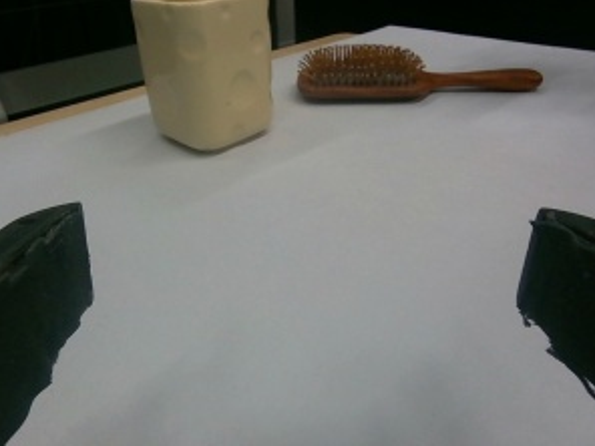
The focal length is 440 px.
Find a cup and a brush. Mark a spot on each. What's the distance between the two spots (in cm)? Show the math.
Cup: pixel (204, 63), depth: about 29.8 cm
Brush: pixel (411, 73), depth: about 41.0 cm
Offset in the image plane: about 18.3 cm
Depth offset = 41.0 - 29.8 = 11.2 cm
Total distance = sqrt(offset in the image plane^2 + depth offset^2) = sqrt(18.3^2 + 11.2^2) = 21.5 cm
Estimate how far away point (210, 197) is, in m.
0.29
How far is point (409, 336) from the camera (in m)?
0.18
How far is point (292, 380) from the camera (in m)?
0.17
